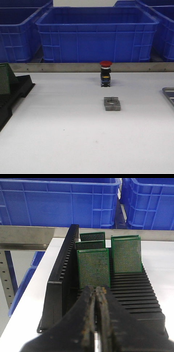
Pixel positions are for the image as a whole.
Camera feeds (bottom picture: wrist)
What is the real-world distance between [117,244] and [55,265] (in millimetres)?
145

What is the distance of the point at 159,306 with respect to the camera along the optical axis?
0.292 metres

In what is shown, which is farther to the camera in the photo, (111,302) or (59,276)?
(59,276)

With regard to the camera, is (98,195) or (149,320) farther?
(98,195)

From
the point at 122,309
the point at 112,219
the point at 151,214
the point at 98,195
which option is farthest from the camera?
the point at 112,219

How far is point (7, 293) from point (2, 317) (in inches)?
17.97

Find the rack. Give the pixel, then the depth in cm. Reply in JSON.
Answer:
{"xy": [134, 294], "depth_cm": 32.2}

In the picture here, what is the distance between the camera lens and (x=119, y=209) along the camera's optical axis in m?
0.720

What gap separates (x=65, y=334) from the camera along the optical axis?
6.5 cm

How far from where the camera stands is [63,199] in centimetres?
53.6

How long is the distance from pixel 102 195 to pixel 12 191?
26.4 centimetres

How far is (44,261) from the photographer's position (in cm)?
47.6

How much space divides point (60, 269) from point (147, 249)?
14.01 inches

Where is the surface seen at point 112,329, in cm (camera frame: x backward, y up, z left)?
(-6.9, -2.5, -1.0)

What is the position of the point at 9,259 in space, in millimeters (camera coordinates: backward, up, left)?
(-829, 26, 352)

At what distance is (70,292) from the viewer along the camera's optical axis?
13.42 inches

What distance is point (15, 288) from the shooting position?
92.7 centimetres

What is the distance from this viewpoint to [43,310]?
27.3 cm
